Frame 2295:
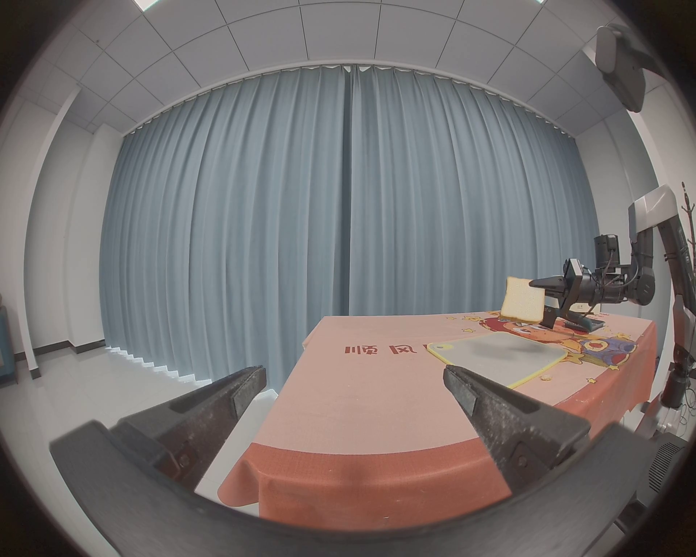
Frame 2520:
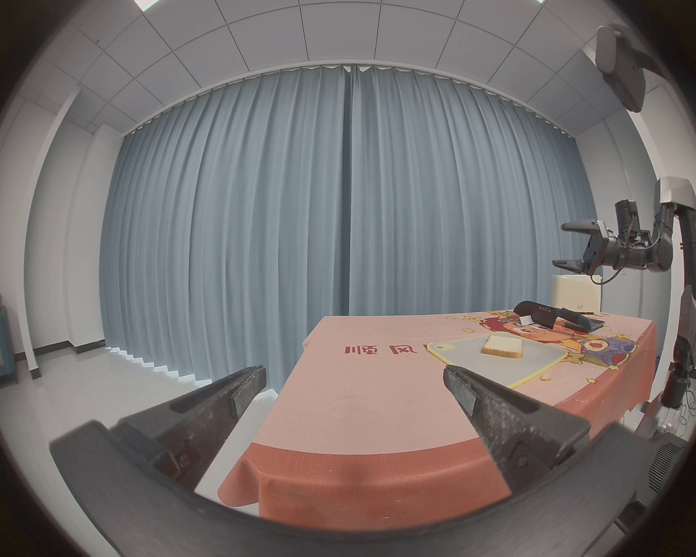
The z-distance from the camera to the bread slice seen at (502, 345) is 30.2 cm.
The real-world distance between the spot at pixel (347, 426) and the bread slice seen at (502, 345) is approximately 34.2 cm.
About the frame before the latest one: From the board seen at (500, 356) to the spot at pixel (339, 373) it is 29.6 cm.
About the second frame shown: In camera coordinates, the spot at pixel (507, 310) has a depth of 66.3 cm.
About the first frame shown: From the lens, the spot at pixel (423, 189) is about 118.3 cm away.
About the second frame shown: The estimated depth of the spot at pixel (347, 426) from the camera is 16.2 cm.
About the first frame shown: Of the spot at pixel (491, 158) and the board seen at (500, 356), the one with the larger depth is the spot at pixel (491, 158).
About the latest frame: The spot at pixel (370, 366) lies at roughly 29.9 cm from the camera.
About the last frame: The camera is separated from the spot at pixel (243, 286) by 119.1 cm.
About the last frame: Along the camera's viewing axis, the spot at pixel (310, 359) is 32.8 cm out.
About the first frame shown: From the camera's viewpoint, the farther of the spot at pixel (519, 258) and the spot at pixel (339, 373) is the spot at pixel (519, 258).
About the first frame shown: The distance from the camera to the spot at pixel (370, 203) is 119.7 cm.
